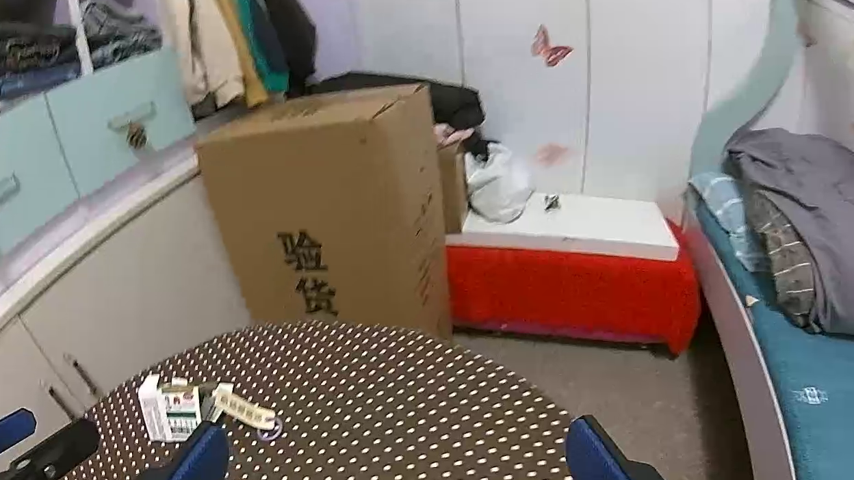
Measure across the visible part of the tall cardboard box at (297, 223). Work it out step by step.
True size ~ 54.1 cm
Edge pixels: (218, 231), (444, 210)
Size in pixels = sqrt((444 - 218)**2 + (231 - 210)**2) = 227 px
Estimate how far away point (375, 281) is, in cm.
87.7
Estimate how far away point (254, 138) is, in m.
0.733
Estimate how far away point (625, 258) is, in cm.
105.4
